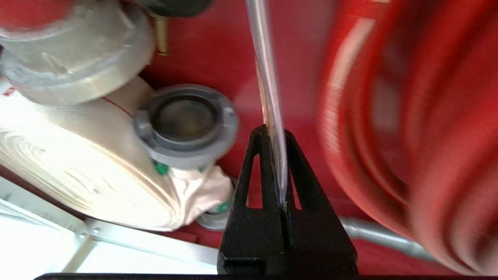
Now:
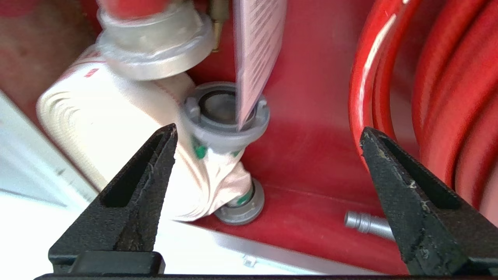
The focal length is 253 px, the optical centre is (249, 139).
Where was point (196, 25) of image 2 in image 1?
[125, 27]
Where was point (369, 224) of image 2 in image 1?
[357, 229]
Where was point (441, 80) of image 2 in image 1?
[433, 103]
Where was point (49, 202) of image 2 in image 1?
[15, 217]
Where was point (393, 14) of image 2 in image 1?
[368, 20]
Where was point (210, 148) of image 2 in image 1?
[171, 166]
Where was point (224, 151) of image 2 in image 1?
[188, 168]
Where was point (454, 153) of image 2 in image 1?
[448, 201]
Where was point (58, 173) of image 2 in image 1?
[3, 199]
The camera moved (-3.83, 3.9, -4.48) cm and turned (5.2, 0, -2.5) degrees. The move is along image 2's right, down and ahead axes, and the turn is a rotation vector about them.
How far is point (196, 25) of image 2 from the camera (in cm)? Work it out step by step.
Same point in image 1: (125, 27)
Lens distortion: small
Corrected for the turn = (125, 27) rotated by (-5.2, 0, 2.5) degrees = (134, 48)
Shift in x = 134 - 196 = -62 px
Pixels from centre = 134 - 249 = -115 px
Depth = (focal length * move right - pixels from centre * move ahead) / shift = (253 * (-3.83) - (-115) * (-4.48)) / (-62) = (-968.99 - 515.2) / (-62) = -1484.19 / (-62) = 23.9 cm
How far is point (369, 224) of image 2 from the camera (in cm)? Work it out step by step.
Same point in image 1: (357, 229)
Lens distortion: small
Corrected for the turn = (357, 229) rotated by (-5.2, 0, 2.5) degrees = (356, 261)
Shift in y = 261 - 224 = 37 px
Pixels from centre = 261 - 139 = 122 px
Depth = (focal length * move down - pixels from centre * move ahead) / shift = (253 * 3.9 - 122 * (-4.48)) / 37 = (986.7 - (-546.56)) / 37 = 1533.26 / 37 = 41.4 cm
